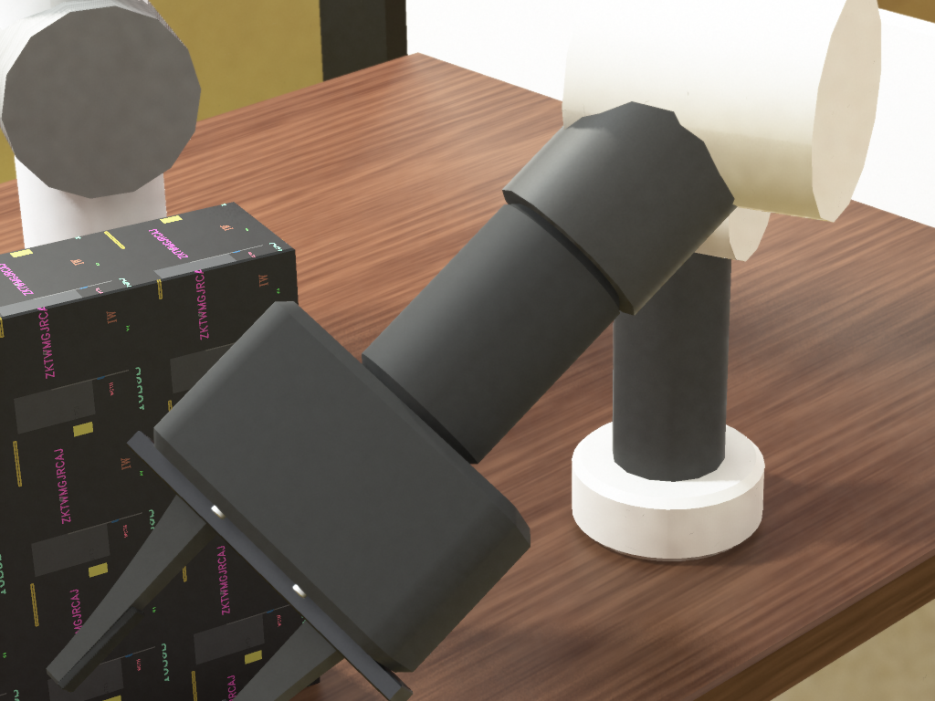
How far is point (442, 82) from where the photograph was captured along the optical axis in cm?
171.6

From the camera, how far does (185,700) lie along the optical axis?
0.980m

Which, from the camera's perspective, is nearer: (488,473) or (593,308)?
(593,308)

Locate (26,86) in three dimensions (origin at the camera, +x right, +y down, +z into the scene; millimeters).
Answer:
(-219, -131, 1138)

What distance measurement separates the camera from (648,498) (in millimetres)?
1086

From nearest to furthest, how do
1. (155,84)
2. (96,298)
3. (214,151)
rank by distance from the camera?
(96,298), (155,84), (214,151)

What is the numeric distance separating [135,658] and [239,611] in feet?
0.160

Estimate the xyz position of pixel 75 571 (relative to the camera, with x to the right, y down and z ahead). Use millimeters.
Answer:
(-158, 89, 928)

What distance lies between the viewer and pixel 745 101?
66.2 cm

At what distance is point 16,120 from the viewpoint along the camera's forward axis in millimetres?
1144

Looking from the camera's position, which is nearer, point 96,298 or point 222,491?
point 222,491

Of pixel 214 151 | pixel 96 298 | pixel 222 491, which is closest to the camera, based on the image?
pixel 222 491

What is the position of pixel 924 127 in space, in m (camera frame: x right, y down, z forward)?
(0.285, -0.139, 1.435)

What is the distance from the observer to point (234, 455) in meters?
0.666

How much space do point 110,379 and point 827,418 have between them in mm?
466

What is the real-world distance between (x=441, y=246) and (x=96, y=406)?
1.841ft

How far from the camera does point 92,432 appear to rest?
35.69 inches

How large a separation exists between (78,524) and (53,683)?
2.84 inches

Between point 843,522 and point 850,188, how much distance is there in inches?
17.75

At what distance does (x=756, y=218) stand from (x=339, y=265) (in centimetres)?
42.2

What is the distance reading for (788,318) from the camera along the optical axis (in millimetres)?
1340

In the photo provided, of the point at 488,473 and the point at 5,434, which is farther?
the point at 488,473

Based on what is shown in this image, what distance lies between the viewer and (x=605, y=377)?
4.186 ft
